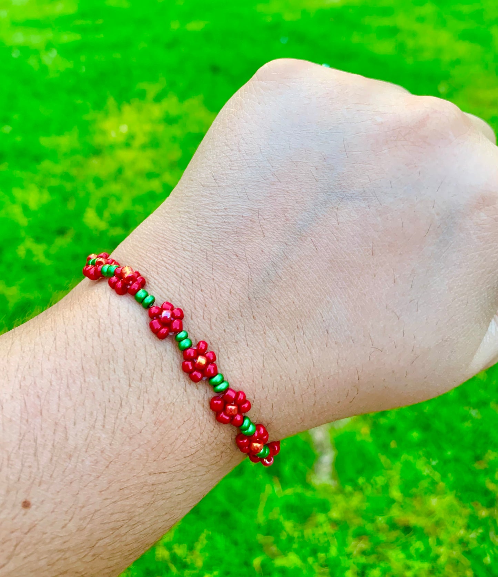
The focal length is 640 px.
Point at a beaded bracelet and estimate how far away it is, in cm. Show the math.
Location: (192, 356)
Edge pixels: (100, 253), (272, 464)
Span in pixels = sqrt((272 - 100)^2 + (464 - 253)^2) = 272 px
Real span: about 6.0 cm
Depth = focal length * real span / span in pixels = 640 * 6.0 / 272 = 14.1 cm
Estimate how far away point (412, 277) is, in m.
0.15
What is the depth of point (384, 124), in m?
0.15
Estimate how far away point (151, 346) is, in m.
0.14
